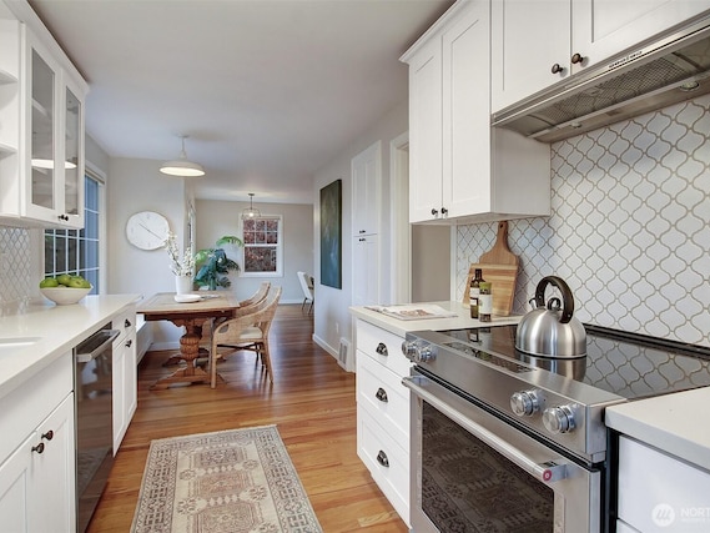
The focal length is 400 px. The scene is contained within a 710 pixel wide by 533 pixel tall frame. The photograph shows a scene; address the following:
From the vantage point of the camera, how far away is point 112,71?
2.59m

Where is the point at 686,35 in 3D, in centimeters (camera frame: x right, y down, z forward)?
(78, -54, 92)

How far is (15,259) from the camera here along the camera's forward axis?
253 cm

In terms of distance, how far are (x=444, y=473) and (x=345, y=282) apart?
315cm

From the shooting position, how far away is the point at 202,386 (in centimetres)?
375

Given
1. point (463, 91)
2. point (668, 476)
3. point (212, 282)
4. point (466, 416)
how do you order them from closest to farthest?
point (668, 476)
point (466, 416)
point (463, 91)
point (212, 282)

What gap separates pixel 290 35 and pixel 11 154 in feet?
4.56

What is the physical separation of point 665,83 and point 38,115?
2560mm

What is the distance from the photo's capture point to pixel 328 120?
11.5ft

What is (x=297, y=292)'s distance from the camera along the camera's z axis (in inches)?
391

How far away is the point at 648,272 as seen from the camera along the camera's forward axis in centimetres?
133

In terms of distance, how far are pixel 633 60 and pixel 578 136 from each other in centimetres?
60

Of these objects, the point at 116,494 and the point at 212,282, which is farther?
the point at 212,282

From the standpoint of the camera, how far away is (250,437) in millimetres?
2655

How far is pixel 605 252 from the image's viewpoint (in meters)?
1.48

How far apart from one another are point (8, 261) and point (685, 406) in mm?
3159

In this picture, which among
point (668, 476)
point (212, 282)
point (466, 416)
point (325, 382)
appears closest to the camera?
point (668, 476)

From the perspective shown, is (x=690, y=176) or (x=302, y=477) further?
(x=302, y=477)

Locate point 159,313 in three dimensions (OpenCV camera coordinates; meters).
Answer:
(-1.63, 0.40, 3.43)

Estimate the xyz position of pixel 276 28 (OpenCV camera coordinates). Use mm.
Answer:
(-394, -1201, 2050)

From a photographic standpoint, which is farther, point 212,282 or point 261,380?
point 212,282

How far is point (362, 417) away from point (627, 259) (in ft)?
4.76

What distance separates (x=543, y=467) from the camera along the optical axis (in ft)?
2.84
